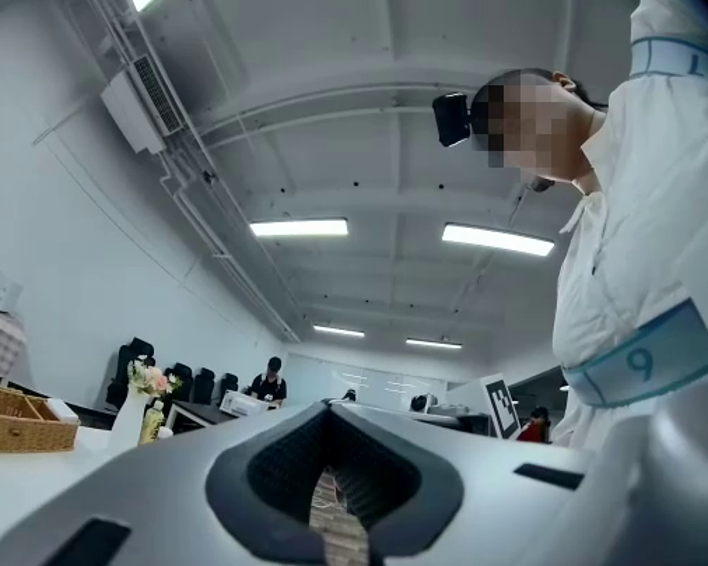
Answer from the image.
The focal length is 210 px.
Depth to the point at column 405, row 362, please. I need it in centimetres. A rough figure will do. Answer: 534 cm or so.
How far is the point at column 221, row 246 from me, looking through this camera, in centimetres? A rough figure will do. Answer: About 266 cm from the camera.
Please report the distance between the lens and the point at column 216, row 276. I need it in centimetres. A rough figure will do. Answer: I'd estimate 325 cm.
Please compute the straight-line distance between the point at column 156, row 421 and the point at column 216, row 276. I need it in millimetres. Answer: Just about 3343 mm.
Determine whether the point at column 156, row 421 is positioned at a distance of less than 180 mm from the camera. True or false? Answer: False.
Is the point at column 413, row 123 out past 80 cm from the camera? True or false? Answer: True.
